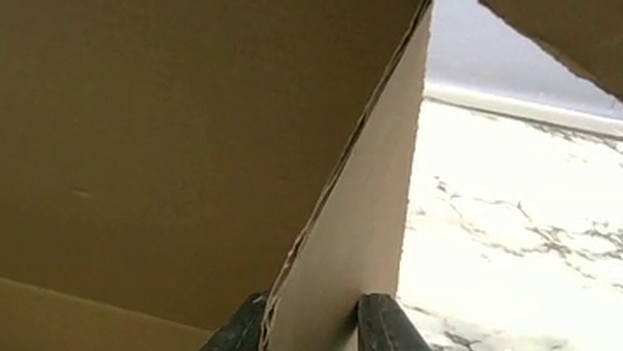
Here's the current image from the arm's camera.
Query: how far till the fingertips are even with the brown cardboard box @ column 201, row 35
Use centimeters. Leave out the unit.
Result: 5.1
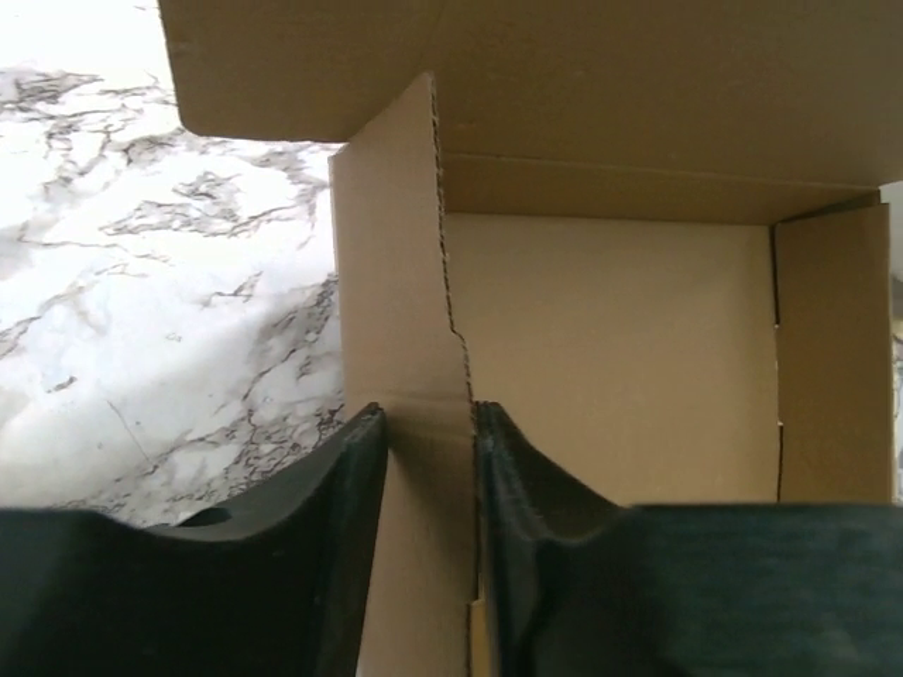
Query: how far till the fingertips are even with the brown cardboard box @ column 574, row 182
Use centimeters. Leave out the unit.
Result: 10.2
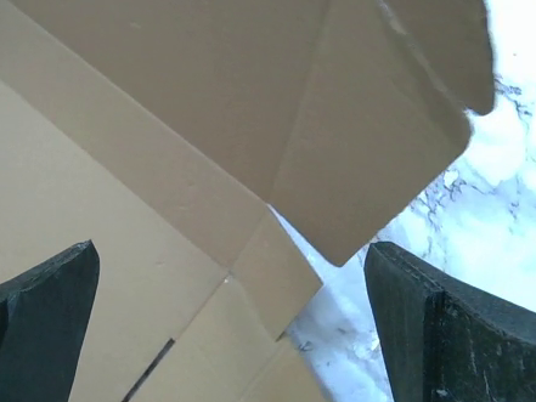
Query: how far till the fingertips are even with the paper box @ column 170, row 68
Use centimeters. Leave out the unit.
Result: 12.7
